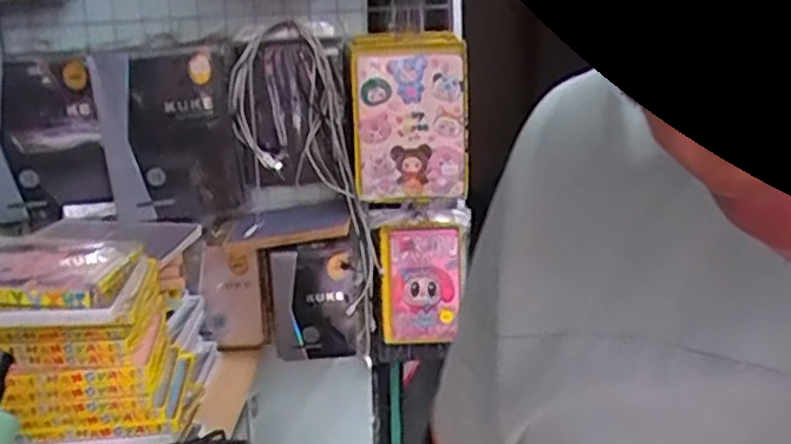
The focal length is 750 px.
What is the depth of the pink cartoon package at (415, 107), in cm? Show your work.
Opposite edges: (407, 32), (407, 200)
Real size ≈ 29.0 cm
Apparent size = 200 - 32 = 168 px
Depth = focal length * real size / apparent size = 750 * 29.0 / 168 = 129.5 cm
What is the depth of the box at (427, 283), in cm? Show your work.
Opposite edges: (422, 221), (422, 344)
Real size ≈ 23.1 cm
Apparent size = 344 - 221 = 123 px
Depth = focal length * real size / apparent size = 750 * 23.1 / 123 = 140.9 cm
